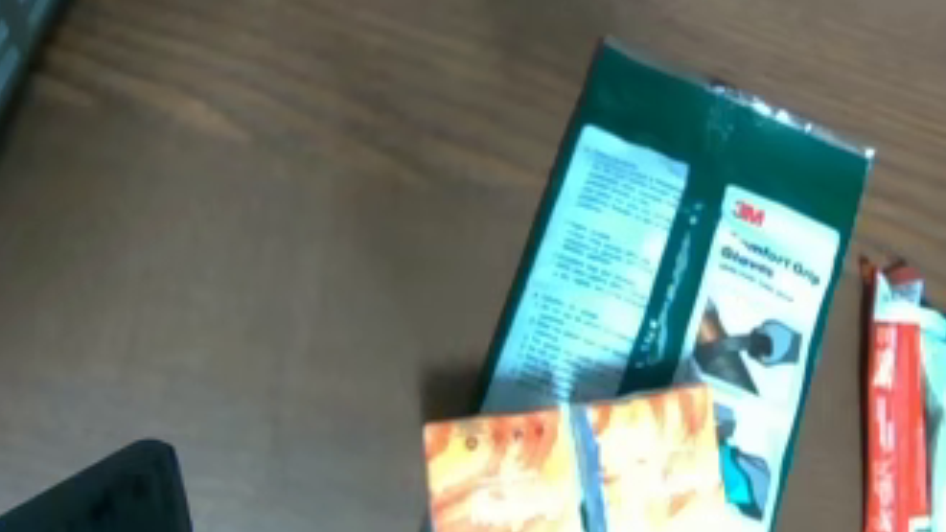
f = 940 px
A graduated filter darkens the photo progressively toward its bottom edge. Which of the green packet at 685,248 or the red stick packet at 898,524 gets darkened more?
the red stick packet

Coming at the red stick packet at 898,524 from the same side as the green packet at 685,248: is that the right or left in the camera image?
left

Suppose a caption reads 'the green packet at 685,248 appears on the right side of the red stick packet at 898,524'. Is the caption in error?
yes

